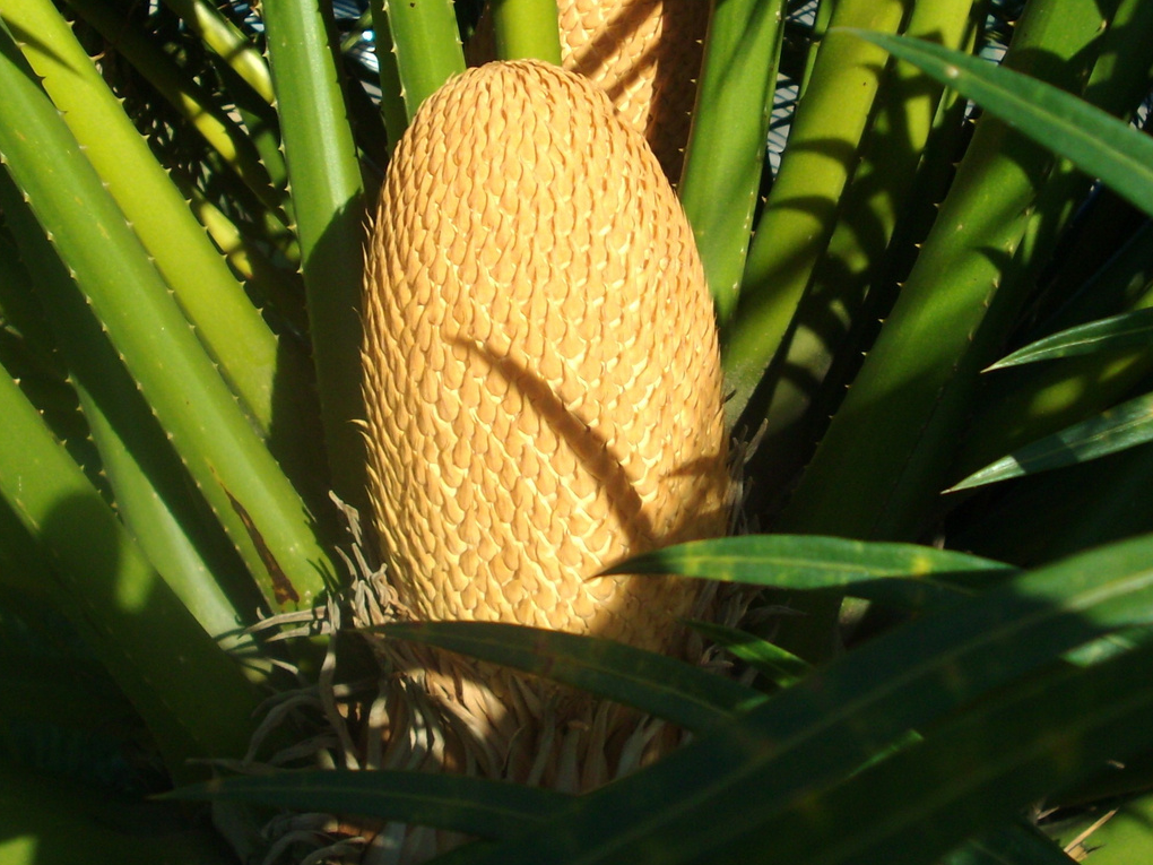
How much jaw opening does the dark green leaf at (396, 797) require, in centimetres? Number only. 1.7
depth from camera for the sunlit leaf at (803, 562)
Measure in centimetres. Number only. 55.4
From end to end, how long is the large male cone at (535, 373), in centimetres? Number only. 34.3
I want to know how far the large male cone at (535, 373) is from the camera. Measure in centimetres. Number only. 76.8
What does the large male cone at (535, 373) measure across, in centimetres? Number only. 17.9
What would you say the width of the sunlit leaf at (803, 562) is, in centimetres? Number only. 1.9
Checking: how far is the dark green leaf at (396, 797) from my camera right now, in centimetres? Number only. 57.6
